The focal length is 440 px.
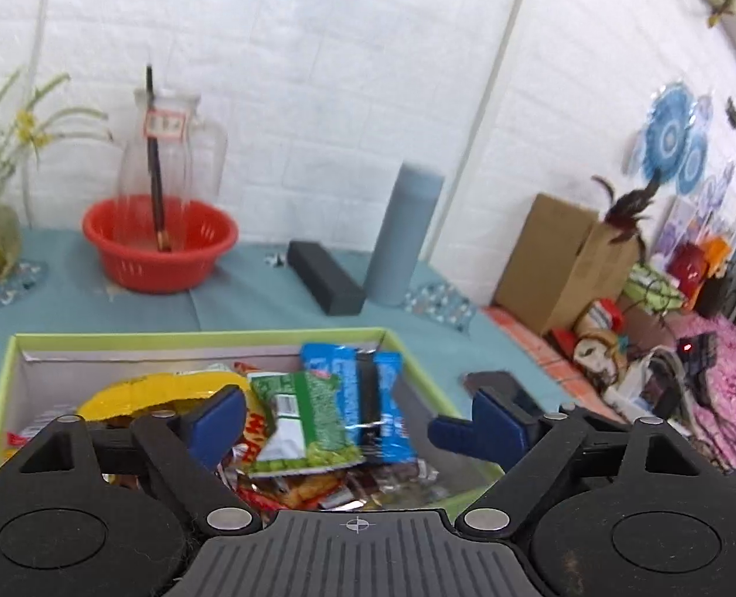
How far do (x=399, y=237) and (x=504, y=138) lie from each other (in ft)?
1.112

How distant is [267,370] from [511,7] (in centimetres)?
67.3

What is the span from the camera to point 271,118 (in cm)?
54.4

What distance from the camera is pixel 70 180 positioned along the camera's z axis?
1.515 feet

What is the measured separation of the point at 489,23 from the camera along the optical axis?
58.3cm

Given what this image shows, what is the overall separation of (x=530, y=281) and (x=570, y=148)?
0.294 m

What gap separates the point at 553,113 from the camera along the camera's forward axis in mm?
732

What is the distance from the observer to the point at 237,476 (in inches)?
8.19

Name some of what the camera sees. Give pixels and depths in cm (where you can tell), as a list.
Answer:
- clear glass jug (173, 151)
- blue packet (360, 391): 26.0 cm
- green packet (306, 420): 22.9 cm
- shallow green-rimmed box (6, 385): 17.6 cm
- red basket (160, 244)
- black case (324, 277): 53.7 cm

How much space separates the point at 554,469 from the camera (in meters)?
0.075

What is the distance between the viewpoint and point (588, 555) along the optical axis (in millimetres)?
50

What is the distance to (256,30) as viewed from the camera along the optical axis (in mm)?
467

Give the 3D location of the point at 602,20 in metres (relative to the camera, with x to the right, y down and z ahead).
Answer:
(0.474, -0.555, 0.651)

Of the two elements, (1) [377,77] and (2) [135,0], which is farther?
(1) [377,77]

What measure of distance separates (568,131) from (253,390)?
2.659 feet

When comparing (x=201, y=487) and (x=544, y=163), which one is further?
(x=544, y=163)

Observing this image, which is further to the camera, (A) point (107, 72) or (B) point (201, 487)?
(A) point (107, 72)

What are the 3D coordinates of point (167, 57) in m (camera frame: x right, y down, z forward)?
(-0.246, -0.296, 0.438)
